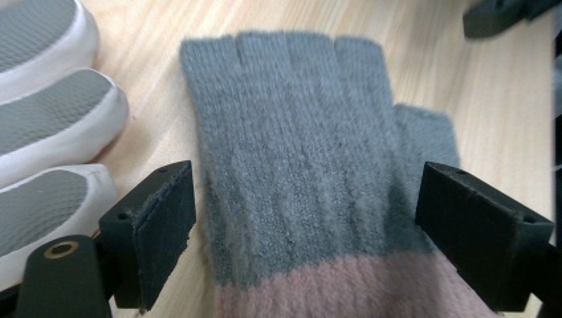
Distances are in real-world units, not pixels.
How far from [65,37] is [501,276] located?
0.146m

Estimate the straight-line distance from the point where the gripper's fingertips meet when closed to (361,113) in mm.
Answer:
37

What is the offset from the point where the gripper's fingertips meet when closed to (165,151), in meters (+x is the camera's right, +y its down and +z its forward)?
(-0.058, -0.011, 0.006)

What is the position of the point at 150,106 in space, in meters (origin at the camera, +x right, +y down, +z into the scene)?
(-0.057, -0.023, 0.126)

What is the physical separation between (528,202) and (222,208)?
0.494 feet

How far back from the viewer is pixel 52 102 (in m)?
0.091

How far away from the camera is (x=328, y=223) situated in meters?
0.096

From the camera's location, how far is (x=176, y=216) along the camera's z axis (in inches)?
3.14

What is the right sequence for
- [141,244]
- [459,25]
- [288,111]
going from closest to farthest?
[141,244] → [288,111] → [459,25]

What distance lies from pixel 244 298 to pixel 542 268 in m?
0.075

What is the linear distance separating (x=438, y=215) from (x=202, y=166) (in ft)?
0.268

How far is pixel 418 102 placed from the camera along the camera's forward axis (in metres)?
0.151

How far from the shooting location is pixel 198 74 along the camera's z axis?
12.6cm

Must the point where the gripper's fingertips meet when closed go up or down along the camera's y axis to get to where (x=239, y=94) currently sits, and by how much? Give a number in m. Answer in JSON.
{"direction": "up", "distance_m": 0.034}

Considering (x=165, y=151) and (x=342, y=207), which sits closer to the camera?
(x=342, y=207)

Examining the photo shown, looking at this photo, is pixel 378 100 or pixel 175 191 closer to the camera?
pixel 175 191

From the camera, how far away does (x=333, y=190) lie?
10.0 cm

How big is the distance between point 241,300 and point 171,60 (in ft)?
0.359

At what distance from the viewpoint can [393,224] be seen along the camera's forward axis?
10.0cm

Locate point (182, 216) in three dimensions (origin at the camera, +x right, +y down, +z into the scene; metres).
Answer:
(-0.029, 0.017, 0.083)

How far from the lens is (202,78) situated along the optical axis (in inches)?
4.95

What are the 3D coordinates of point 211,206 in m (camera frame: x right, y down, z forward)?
(-0.023, 0.016, 0.097)

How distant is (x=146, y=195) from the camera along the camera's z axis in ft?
0.230

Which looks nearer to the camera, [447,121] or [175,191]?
[175,191]

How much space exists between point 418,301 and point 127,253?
8.6 cm

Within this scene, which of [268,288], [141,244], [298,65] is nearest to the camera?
[141,244]

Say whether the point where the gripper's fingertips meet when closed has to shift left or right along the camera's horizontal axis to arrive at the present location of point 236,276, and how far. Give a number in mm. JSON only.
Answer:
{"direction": "left", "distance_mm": 23}
